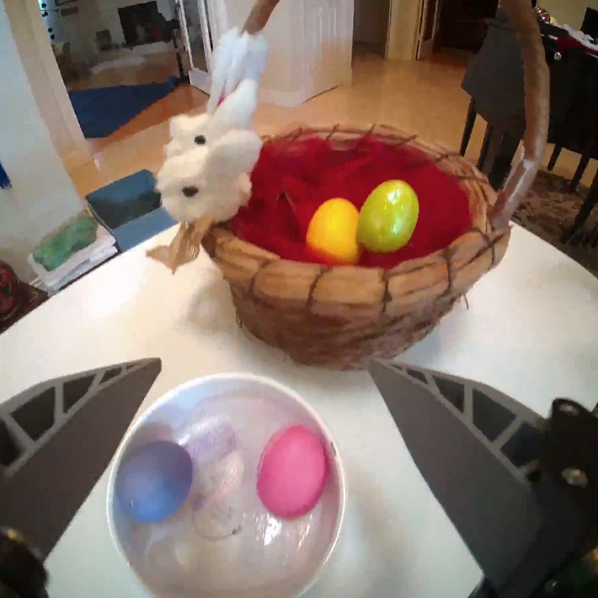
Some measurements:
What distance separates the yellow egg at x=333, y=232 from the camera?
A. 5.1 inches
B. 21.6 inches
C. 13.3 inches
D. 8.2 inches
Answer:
D
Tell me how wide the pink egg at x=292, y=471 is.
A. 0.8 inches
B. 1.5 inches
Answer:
B
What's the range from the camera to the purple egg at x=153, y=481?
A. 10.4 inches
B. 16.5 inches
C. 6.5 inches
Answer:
C
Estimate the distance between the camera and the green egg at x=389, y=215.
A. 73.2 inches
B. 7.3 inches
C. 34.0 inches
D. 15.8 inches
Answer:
B
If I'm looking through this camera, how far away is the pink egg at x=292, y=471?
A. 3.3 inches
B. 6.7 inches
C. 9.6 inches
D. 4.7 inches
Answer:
B
